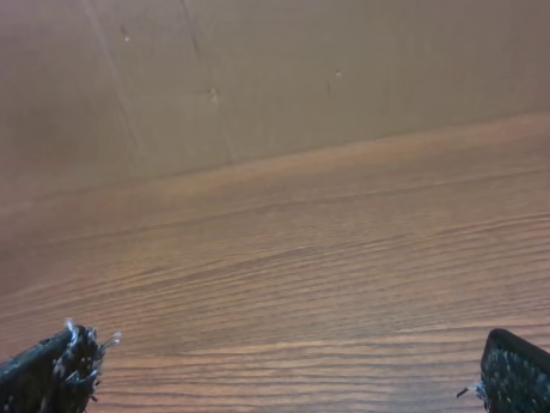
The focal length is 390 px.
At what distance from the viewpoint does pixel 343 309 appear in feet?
1.07

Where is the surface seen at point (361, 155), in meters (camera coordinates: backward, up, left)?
(-0.569, 0.076, -0.129)

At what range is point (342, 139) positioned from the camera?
614mm

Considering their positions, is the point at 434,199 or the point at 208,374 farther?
the point at 434,199

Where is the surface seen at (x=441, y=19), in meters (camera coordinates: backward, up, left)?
(-0.512, 0.254, -0.227)

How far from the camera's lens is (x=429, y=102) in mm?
570

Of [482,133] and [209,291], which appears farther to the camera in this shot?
[482,133]

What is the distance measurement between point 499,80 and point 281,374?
51.2 cm

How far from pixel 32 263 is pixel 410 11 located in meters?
0.60

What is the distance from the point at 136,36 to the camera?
565 millimetres

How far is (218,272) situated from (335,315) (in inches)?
5.64

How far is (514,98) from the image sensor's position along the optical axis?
55.4cm

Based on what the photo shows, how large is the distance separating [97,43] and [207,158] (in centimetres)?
22.9

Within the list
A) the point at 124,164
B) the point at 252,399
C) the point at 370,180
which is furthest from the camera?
the point at 124,164

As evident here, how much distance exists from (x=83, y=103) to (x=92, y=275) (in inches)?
12.10

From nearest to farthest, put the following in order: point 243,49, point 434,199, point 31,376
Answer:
point 31,376 → point 434,199 → point 243,49

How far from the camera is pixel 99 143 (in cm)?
66.0

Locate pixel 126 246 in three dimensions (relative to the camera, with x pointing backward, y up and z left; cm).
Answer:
(-50.6, -5.1, 19.0)

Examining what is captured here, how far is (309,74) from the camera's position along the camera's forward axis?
56.9cm

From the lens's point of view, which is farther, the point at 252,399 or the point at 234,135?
the point at 234,135

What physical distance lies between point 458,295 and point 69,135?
2.071 ft

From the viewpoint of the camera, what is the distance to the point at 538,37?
510 mm

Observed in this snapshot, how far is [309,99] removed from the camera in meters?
0.59
